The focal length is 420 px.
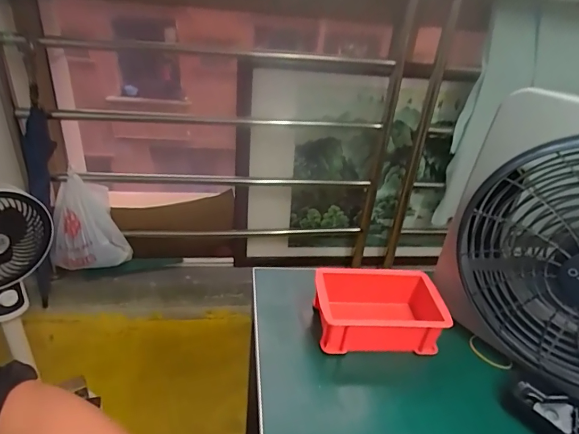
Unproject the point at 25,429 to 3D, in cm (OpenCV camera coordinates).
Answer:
(-18.2, 14.7, 28.8)

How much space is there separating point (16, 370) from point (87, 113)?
1112mm

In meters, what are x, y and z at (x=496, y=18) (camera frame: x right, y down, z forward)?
(0.601, -0.578, 1.210)

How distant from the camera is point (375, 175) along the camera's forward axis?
4.901ft

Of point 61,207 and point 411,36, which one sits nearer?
point 411,36

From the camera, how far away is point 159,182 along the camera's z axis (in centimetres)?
143.5

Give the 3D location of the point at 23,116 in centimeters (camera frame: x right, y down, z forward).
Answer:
(-83.4, -31.6, 130.4)

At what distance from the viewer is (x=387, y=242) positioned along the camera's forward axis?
1703 mm

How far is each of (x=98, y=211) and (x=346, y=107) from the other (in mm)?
940

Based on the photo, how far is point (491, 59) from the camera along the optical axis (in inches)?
50.69

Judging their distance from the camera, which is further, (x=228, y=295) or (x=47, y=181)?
(x=228, y=295)

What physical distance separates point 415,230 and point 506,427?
1295 mm

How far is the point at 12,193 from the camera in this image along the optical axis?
0.848 metres

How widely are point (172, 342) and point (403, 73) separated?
1.265 m

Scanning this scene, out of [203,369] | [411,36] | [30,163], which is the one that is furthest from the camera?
[203,369]

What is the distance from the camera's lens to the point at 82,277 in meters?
1.562

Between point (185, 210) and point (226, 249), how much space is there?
0.791 feet

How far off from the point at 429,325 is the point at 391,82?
0.982 m

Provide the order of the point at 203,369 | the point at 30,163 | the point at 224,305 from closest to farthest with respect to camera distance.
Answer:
the point at 30,163 → the point at 203,369 → the point at 224,305

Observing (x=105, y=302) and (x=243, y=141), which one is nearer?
(x=243, y=141)

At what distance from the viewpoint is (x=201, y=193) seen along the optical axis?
4.954 feet

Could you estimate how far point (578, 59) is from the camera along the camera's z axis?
56.30 inches

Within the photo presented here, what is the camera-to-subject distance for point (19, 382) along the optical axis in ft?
1.033
